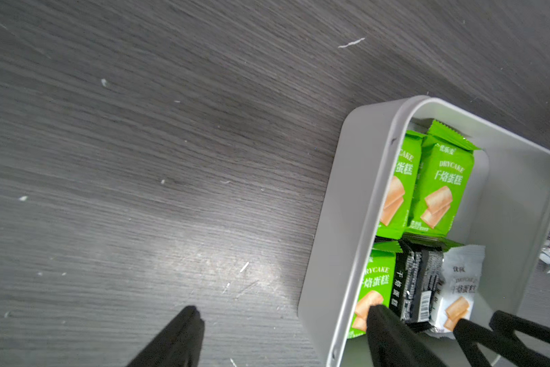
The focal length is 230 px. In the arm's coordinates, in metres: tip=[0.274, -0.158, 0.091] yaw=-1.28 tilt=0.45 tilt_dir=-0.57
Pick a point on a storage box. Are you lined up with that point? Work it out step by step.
Storage box: at (519, 177)
Going straight down, the gripper lands at: (240, 246)
Error right in the picture ≈ 0.252 m
Error up in the picture ≈ 0.041 m
Picture right, in the arm's axes = (cos(yaw), sin(yaw)) = (cos(-1.28), sin(-1.28)) = (0.287, -0.958)
Picture up, in the arm's axes = (-sin(yaw), cos(yaw)) = (0.958, 0.287)
Move = error right · picture right + error up · picture up = 0.252 · (0.287, -0.958) + 0.041 · (0.958, 0.287) = (0.112, -0.230) m
Target = tip + move = (0.274, -0.158) + (0.112, -0.230) = (0.386, -0.388) m
Distance to move = √(0.112² + (-0.230)²) = 0.256 m
Lined up (within 0.02 m)? 0.256 ≥ 0.02, so no
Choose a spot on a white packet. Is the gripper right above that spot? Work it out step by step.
White packet: at (460, 275)
Going straight down, the gripper lands at: (240, 246)
Error right in the picture ≈ 0.190 m
Error up in the picture ≈ -0.038 m
Picture right, in the arm's axes = (cos(yaw), sin(yaw)) = (cos(-1.28), sin(-1.28)) = (0.287, -0.958)
Picture up, in the arm's axes = (-sin(yaw), cos(yaw)) = (0.958, 0.287)
Move = error right · picture right + error up · picture up = 0.190 · (0.287, -0.958) + (-0.038) · (0.958, 0.287) = (0.018, -0.193) m
Target = tip + move = (0.274, -0.158) + (0.018, -0.193) = (0.292, -0.351) m
Distance to move = √(0.018² + (-0.193)²) = 0.194 m
Lined up (within 0.02 m)? 0.194 ≥ 0.02, so no
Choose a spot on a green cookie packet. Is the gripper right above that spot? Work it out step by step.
Green cookie packet: at (379, 275)
Going straight down, the gripper lands at: (240, 246)
Error right in the picture ≈ 0.095 m
Error up in the picture ≈ -0.019 m
Picture right, in the arm's axes = (cos(yaw), sin(yaw)) = (cos(-1.28), sin(-1.28)) = (0.287, -0.958)
Picture up, in the arm's axes = (-sin(yaw), cos(yaw)) = (0.958, 0.287)
Move = error right · picture right + error up · picture up = 0.095 · (0.287, -0.958) + (-0.019) · (0.958, 0.287) = (0.009, -0.096) m
Target = tip + move = (0.274, -0.158) + (0.009, -0.096) = (0.283, -0.254) m
Distance to move = √(0.009² + (-0.096)²) = 0.096 m
Lined up (within 0.02 m)? 0.096 ≥ 0.02, so no
